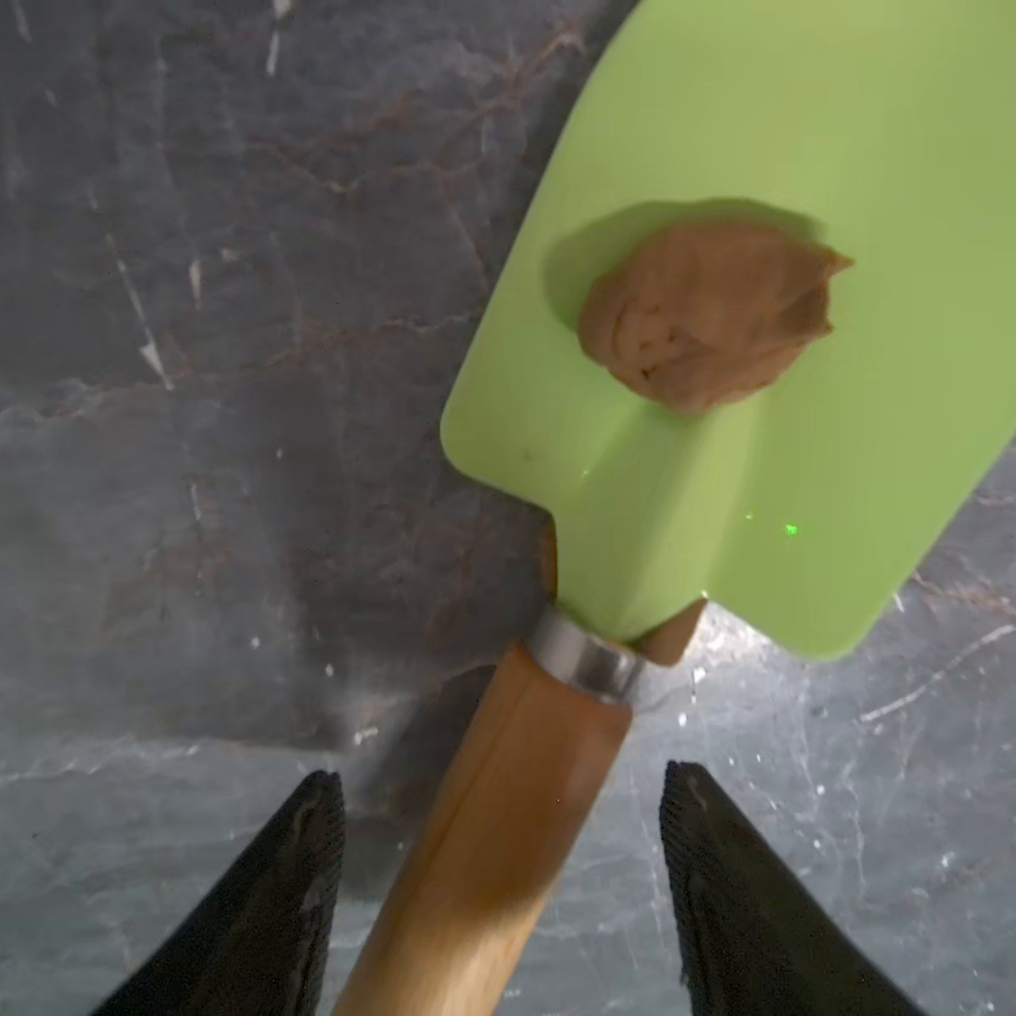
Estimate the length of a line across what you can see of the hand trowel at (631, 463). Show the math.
Real size ≈ 7.8 cm
Edges: (454, 386), (902, 581)
Size in pixels = √((902 − 454)² + (581 − 386)²) = 489 px
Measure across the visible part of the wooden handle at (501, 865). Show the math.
Real size ≈ 2.1 cm
Edges: (424, 829), (552, 890)
Size in pixels = √((552 − 424)² + (890 − 829)²) = 142 px
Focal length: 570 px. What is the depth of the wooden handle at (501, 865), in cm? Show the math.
Distance from the camera = focal length × real size / size in pixels = 570 × 2.1 / 142 = 8.4 cm
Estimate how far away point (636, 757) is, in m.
0.111
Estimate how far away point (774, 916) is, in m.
0.064
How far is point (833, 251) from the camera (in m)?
0.078
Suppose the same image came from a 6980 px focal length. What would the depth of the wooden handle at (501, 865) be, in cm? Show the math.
Distance from the camera = focal length × real size / size in pixels = 6980 × 2.1 / 142 = 103.2 cm
